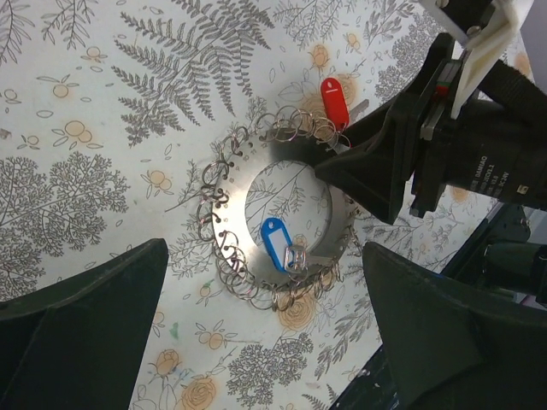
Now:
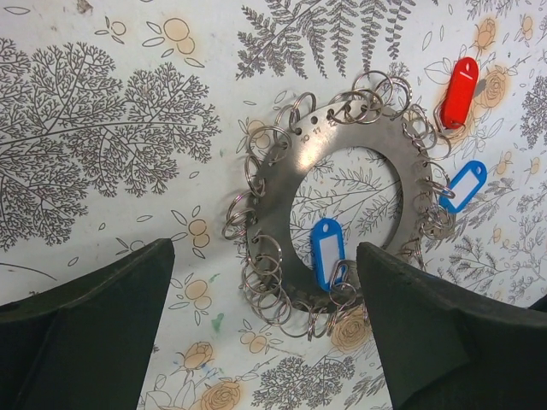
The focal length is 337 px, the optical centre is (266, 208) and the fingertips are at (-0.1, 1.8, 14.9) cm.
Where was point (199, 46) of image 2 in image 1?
[95, 134]
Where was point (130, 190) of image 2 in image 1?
[73, 247]
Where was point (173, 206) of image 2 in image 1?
[110, 250]
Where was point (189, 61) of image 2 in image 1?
[90, 146]
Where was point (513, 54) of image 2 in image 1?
[349, 62]
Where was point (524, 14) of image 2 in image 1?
[346, 33]
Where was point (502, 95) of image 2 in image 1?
[354, 93]
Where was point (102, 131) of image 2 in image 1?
[40, 211]
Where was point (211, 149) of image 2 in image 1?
[126, 201]
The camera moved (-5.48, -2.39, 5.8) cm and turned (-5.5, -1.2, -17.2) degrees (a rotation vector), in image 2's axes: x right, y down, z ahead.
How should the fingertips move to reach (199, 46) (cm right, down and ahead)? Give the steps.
In image 1: (95, 134)
Lens distortion: small
With the camera's turn undone = (95, 134) rotated by (5.5, 1.2, 17.2) degrees = (133, 53)
Shift in x = 133 - 199 = -66 px
Pixels from centre = 133 - 266 = -133 px
Depth = (focal length * move right - pixels from centre * move ahead) / shift = (337 * (-5.48) - (-133) * 5.8) / (-66) = (-1846.76 - (-771.4)) / (-66) = -1075.36 / (-66) = 16.3 cm
Right of the camera = (x - centre x) * depth / focal length = (199 - 266) * 16.3 / 337 = -3.2 cm
Down from the camera = (y - centre y) * depth / focal length = (46 - 208) * 16.3 / 337 = -7.8 cm
Offset = (right, down, depth) - fingertips = (-3.2, -7.8, 16.3) - (-0.1, 1.8, 14.9) = (-3.1, -9.6, 1.4) cm
Would the fingertips close on that exact spot? no
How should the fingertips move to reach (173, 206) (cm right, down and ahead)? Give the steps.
In image 1: (110, 250)
Lens distortion: small
With the camera's turn undone = (110, 250) rotated by (5.5, 1.2, 17.2) degrees = (118, 171)
Shift in x = 118 - 173 = -55 px
Pixels from centre = 118 - 266 = -148 px
Depth = (focal length * move right - pixels from centre * move ahead) / shift = (337 * (-5.48) - (-148) * 5.8) / (-55) = (-1846.76 - (-858.4)) / (-55) = -988.36 / (-55) = 18.0 cm
Right of the camera = (x - centre x) * depth / focal length = (173 - 266) * 18.0 / 337 = -5.0 cm
Down from the camera = (y - centre y) * depth / focal length = (206 - 208) * 18.0 / 337 = -0.1 cm
Offset = (right, down, depth) - fingertips = (-5.0, -0.1, 18.0) - (-0.1, 1.8, 14.9) = (-4.9, -1.9, 3.1) cm
Would the fingertips close on that exact spot? no
